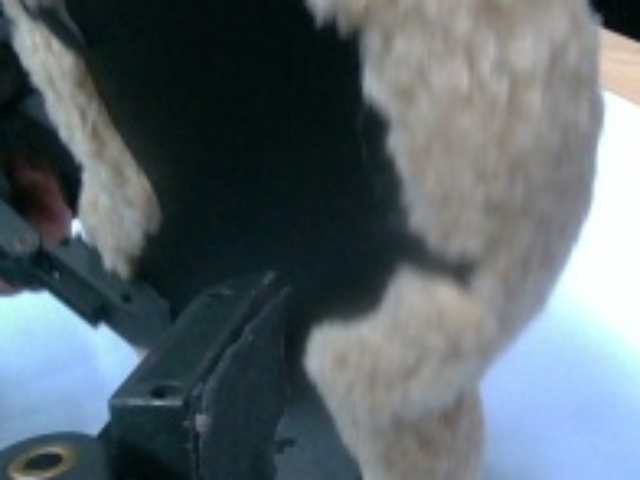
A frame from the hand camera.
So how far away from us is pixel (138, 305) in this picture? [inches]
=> Approximately 8.0 inches.
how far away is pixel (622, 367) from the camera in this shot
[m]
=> Estimated at 0.326 meters.
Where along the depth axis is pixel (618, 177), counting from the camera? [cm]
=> About 43.2 centimeters from the camera.
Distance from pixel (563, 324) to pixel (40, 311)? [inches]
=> The distance is about 13.1 inches.
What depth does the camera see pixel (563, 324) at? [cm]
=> 35.7 centimeters, roughly.
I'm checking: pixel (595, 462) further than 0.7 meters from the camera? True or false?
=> false
